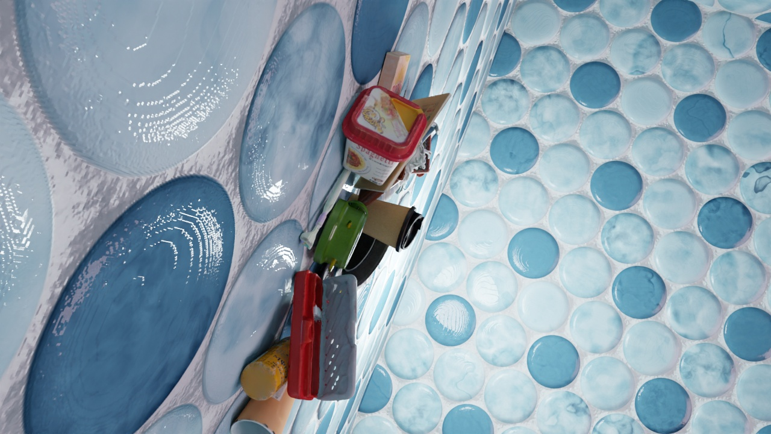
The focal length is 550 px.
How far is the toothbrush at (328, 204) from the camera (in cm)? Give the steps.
Edges: (345, 169), (304, 245)
Actual span across the line of sight ≈ 14.1 cm
Apparent span = √((345 − 304)² + (245 − 169)²) = 86 px
Distance = focal length × actual span ÷ apparent span = 550 × 14.1 ÷ 86 = 90.2 cm
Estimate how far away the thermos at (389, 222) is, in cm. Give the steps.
Edges: (366, 207), (423, 218)
Actual span across the line of sight ≈ 11.3 cm
Apparent span = √((423 − 366)² + (218 − 207)²) = 58 px
Distance = focal length × actual span ÷ apparent span = 550 × 11.3 ÷ 58 = 107.2 cm
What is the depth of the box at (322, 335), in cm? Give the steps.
Edges: (328, 277), (322, 400)
Actual span across the line of sight ≈ 19.6 cm
Apparent span = √((328 − 322)² + (400 − 277)²) = 123 px
Distance = focal length × actual span ÷ apparent span = 550 × 19.6 ÷ 123 = 87.6 cm
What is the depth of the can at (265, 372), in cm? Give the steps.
Edges: (240, 383), (289, 346)
Actual span across the line of sight ≈ 9.7 cm
Apparent span = √((289 − 240)² + (383 − 346)²) = 61 px
Distance = focal length × actual span ÷ apparent span = 550 × 9.7 ÷ 61 = 87.5 cm
